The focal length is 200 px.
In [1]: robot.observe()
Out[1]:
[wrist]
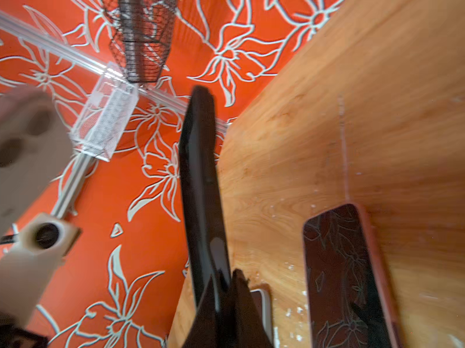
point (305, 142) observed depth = 29.8 centimeters
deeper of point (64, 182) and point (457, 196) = point (64, 182)
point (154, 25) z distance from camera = 48.6 centimeters
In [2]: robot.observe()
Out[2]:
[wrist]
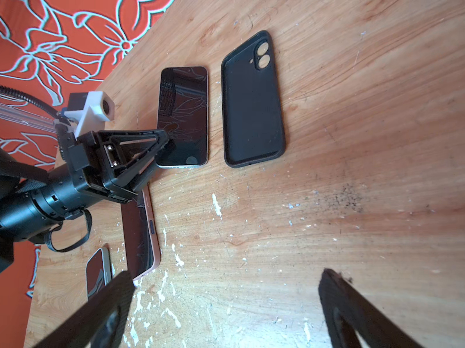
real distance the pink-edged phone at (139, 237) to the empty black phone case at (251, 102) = 24.9 centimeters
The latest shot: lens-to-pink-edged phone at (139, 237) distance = 30.1 centimeters
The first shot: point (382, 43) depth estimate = 22.8 centimeters
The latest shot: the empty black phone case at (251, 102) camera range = 23.1 centimeters
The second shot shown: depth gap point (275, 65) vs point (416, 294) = 8.7 centimeters
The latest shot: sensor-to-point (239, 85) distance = 24.7 centimeters
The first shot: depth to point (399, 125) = 18.0 centimeters
